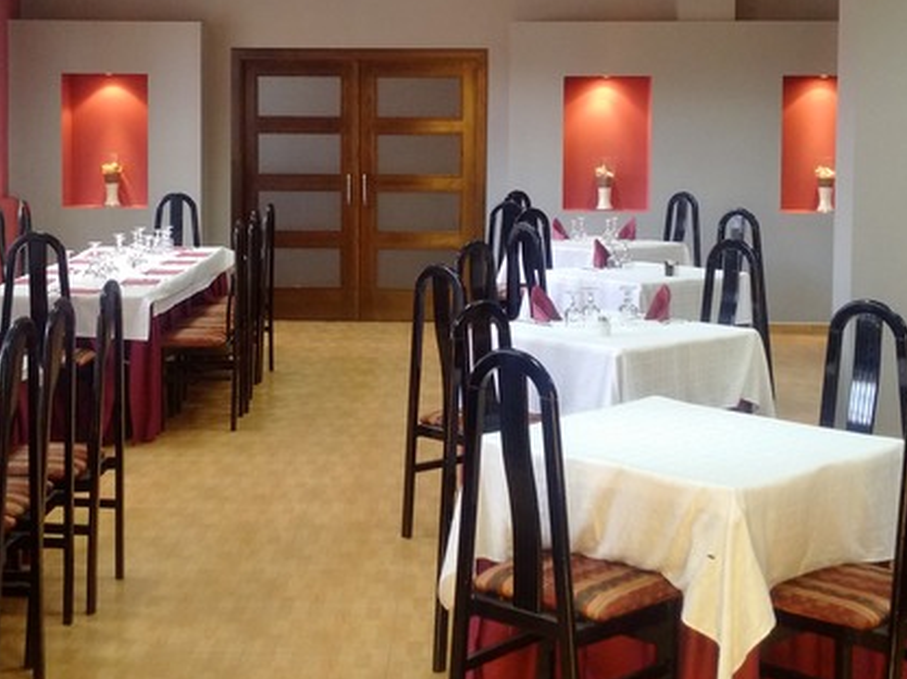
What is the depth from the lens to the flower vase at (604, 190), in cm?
1122.7
